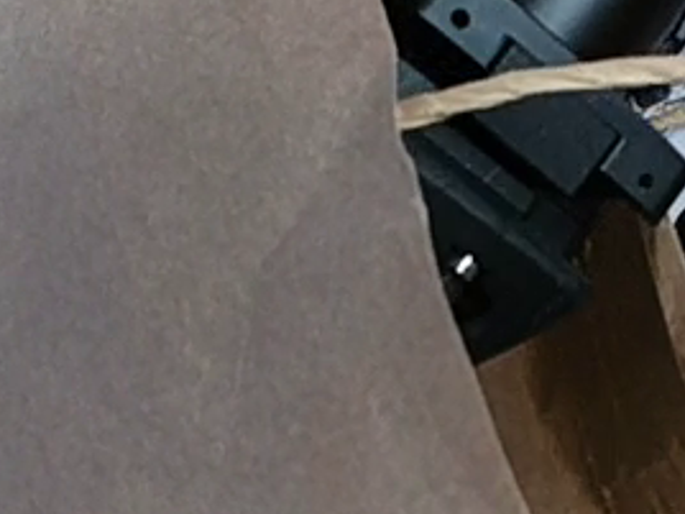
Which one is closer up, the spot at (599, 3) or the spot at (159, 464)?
The spot at (159, 464).
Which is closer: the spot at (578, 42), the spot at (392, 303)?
The spot at (392, 303).
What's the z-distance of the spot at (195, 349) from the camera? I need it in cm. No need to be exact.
11 cm.
